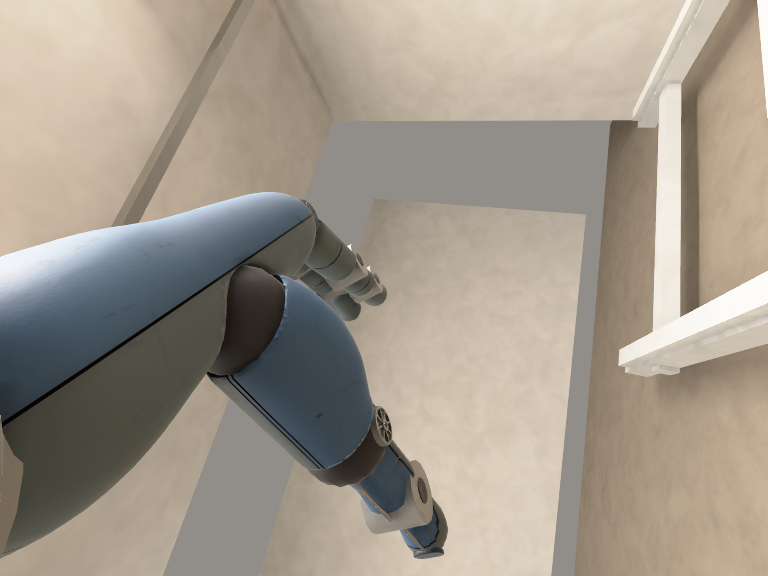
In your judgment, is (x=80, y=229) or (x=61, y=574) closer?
(x=80, y=229)

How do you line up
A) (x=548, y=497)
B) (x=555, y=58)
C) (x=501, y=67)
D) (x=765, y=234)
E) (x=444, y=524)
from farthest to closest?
(x=548, y=497) > (x=501, y=67) > (x=555, y=58) > (x=765, y=234) > (x=444, y=524)

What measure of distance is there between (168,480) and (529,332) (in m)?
5.61

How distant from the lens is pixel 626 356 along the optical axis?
95.52 inches

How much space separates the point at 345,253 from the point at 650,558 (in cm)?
349.2

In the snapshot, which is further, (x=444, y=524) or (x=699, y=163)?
(x=699, y=163)

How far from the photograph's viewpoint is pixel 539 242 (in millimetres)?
6696

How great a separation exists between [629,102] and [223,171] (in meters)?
4.70

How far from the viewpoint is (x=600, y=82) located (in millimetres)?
3926

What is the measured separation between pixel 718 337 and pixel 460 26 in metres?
3.81

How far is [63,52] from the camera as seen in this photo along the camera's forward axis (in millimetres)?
2320

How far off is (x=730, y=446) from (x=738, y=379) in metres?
0.36

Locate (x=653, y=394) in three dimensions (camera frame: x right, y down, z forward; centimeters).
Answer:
(216.9, 85.7, 278.8)

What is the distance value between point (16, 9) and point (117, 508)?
385.8 cm

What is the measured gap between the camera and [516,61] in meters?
3.95

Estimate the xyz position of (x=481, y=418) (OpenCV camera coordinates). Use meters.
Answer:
(1.653, 2.213, 5.874)

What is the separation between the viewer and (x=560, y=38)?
3.61 metres

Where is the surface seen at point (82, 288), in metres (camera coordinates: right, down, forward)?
(-0.062, 0.000, 0.071)

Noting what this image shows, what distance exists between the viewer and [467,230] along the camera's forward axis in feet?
23.55

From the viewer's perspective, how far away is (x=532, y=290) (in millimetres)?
6409

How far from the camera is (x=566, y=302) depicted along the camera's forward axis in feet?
20.28

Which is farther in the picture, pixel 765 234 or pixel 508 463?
pixel 508 463

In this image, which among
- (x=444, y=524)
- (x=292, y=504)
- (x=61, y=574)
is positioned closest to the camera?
(x=444, y=524)
